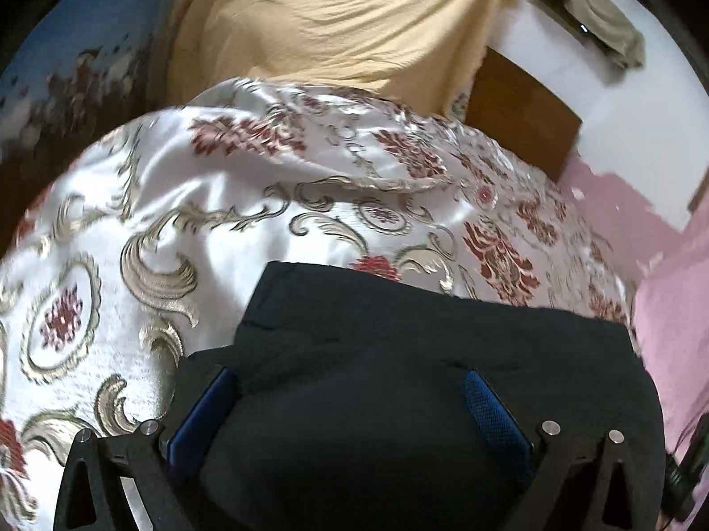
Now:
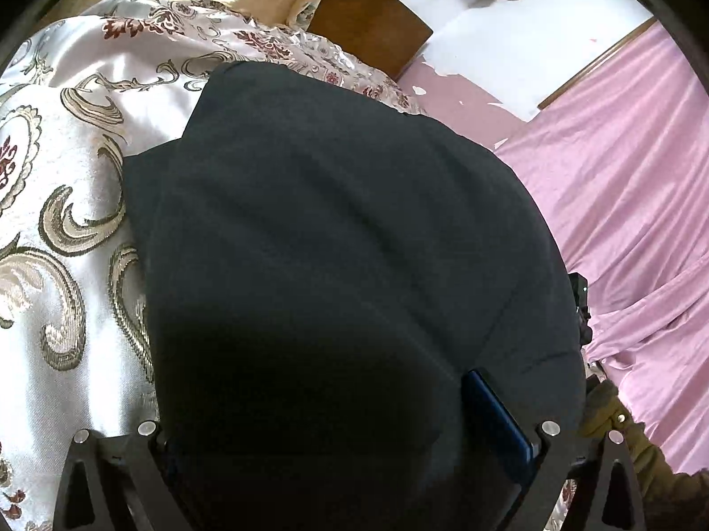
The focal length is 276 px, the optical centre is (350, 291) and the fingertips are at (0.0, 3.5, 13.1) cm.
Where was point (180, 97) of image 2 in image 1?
[276, 245]
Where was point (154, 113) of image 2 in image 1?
[239, 268]
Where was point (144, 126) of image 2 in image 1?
[224, 290]
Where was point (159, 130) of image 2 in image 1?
[241, 297]
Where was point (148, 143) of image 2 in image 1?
[221, 321]
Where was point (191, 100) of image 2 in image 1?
[289, 251]
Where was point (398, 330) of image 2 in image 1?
out of view
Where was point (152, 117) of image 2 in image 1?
[237, 273]
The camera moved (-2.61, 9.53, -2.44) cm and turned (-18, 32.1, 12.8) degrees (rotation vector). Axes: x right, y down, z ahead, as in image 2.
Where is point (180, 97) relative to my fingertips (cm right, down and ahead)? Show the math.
Match in image 1: (276, 245)
Lens distortion: too large to triangulate
Depth by eye ≈ 15.1 cm
Right of the camera ≈ -14.0 cm
Down from the camera ≈ -16.0 cm
Offset = (right, down, depth) − fingertips = (-14.0, -16.0, 15.1) − (0.0, 3.5, 13.1) = (-14.0, -19.5, 2.0) cm
Between the fingers? no
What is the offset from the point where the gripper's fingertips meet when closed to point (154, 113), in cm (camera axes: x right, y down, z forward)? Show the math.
Match in image 1: (239, 268)
Lens distortion: too large to triangulate
Depth by eye ≈ 12.8 cm
Right of the camera ≈ -14.1 cm
Down from the camera ≈ -12.9 cm
Offset = (right, down, depth) − fingertips = (-14.1, -12.9, 12.8) − (0.0, 3.5, 13.1) = (-14.1, -16.4, -0.3) cm
Between the fingers? no
